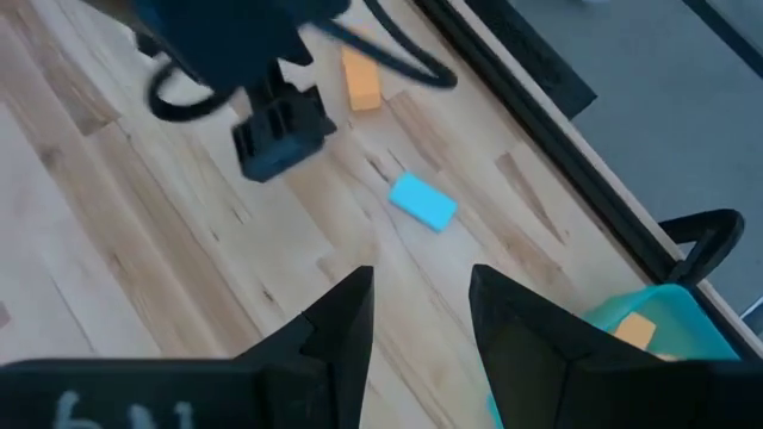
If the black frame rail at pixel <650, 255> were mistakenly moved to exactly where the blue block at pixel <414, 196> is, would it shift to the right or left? left
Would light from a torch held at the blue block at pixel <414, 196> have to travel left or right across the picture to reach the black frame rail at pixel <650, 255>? right
